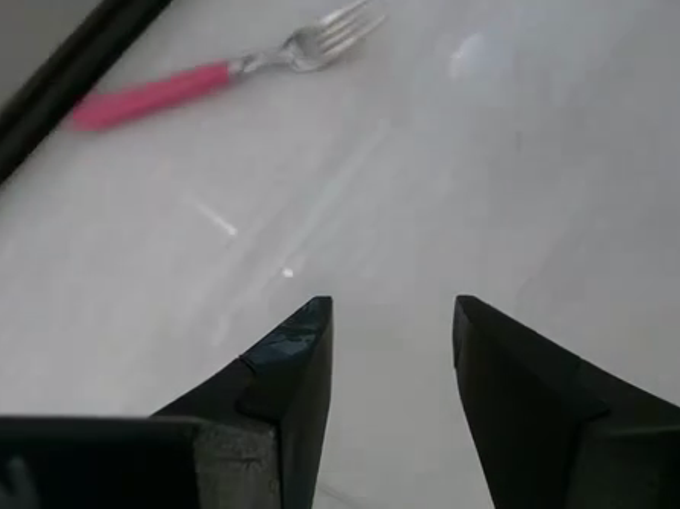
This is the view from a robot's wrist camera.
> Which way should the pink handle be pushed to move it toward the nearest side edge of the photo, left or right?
Left.
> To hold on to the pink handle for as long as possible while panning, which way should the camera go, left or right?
Left.
